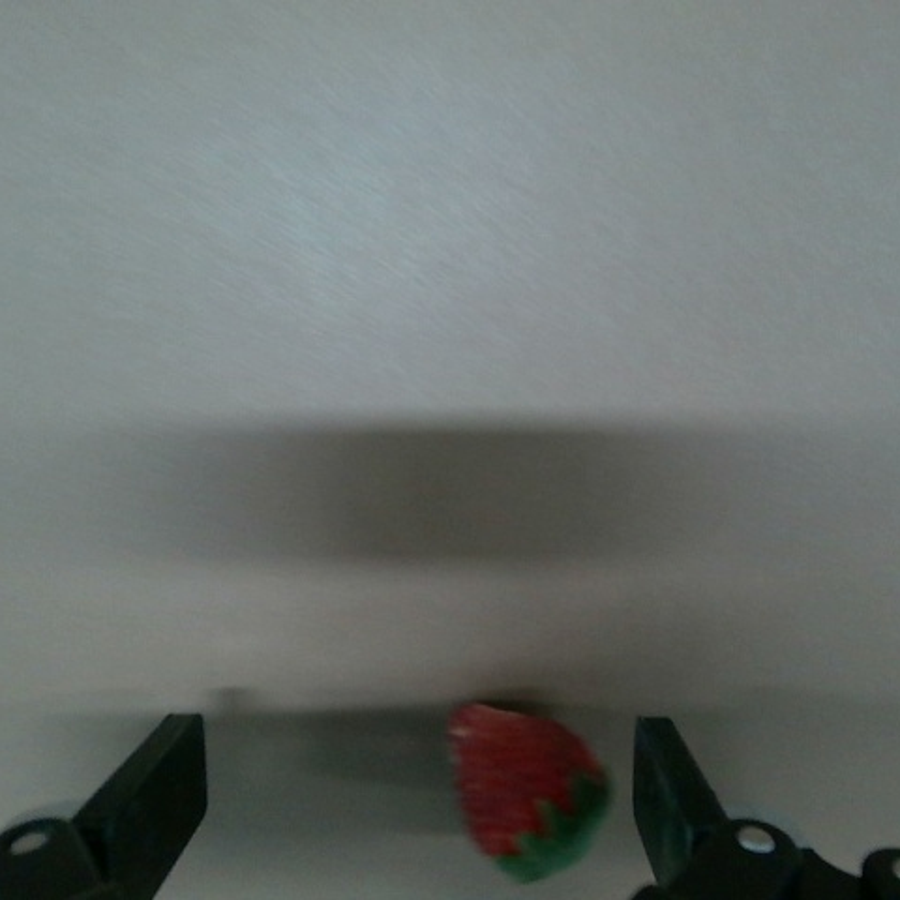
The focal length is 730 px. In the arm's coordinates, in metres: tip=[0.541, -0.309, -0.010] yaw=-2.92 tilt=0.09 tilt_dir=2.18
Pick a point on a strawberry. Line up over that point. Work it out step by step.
Strawberry: pixel (529, 779)
Spot straight below the gripper: (421, 733)
Gap right in the picture ~ 0.021 m
Gap up in the picture ~ 0.003 m
Picture right, in the arm's axes = (cos(yaw), sin(yaw)) = (cos(-2.92), sin(-2.92)) = (-0.976, -0.220)
Picture up, in the arm's axes = (-sin(yaw), cos(yaw)) = (0.220, -0.976)
Move = gap right * picture right + gap up * picture up = 0.021 * (-0.976, -0.220) + 0.003 * (0.220, -0.976) = (-0.020, -0.008) m
Goal = tip + move = (0.541, -0.309) + (-0.020, -0.008) = (0.521, -0.317) m
Length of the move = sqrt((-0.020)**2 + (-0.008)**2) = 0.022 m
Lined up before the move (within 0.02 m)? 0.022 >= 0.02, so no
